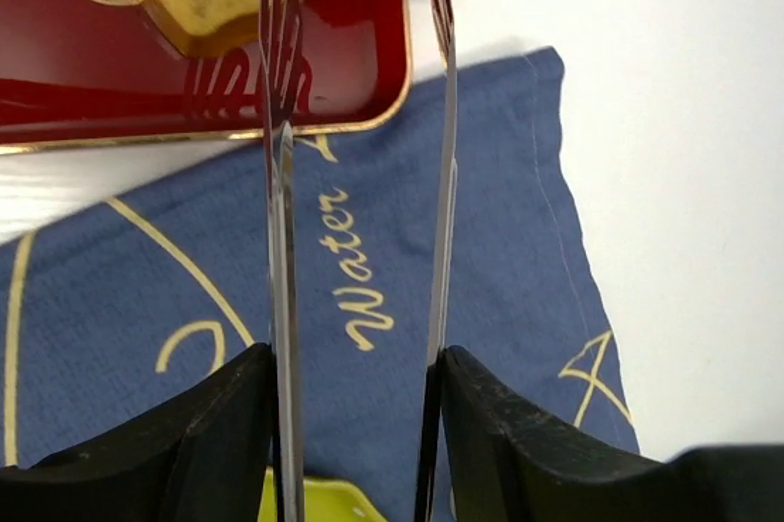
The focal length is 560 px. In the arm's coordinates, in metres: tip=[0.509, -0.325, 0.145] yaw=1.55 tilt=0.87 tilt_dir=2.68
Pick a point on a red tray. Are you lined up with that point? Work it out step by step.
Red tray: pixel (9, 87)
Where the gripper would land if it went straight down: (250, 297)
Gap right in the image ~ -0.088 m
Gap up in the image ~ 0.085 m
Image right, in the arm's axes = (cos(yaw), sin(yaw)) = (cos(1.55), sin(1.55)) = (0.021, 1.000)
Image up, in the arm's axes = (-sin(yaw), cos(yaw)) = (-1.000, 0.021)
Move = gap right * image right + gap up * image up = -0.088 * (0.021, 1.000) + 0.085 * (-1.000, 0.021) = (-0.087, -0.086) m
New position = tip + move = (0.509, -0.325) + (-0.087, -0.086) = (0.422, -0.411) m
Distance to move = sqrt((-0.087)**2 + (-0.086)**2) = 0.122 m
Lined up (within 0.02 m)? 0.122 >= 0.02, so no
